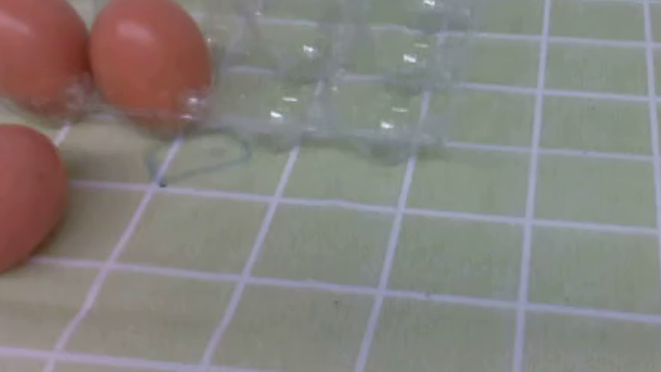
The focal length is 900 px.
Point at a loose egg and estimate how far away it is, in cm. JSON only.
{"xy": [12, 195], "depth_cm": 29.3}
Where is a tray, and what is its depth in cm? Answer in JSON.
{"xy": [350, 30], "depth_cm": 43.3}
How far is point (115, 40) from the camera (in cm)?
33.5
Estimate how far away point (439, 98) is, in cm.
39.0
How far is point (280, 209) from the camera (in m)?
0.338
